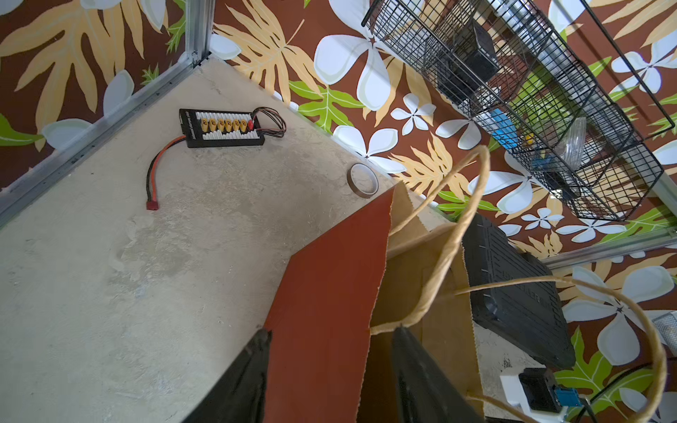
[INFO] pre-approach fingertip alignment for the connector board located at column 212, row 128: 0.23 m left and 0.01 m up
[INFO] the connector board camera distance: 0.43 m
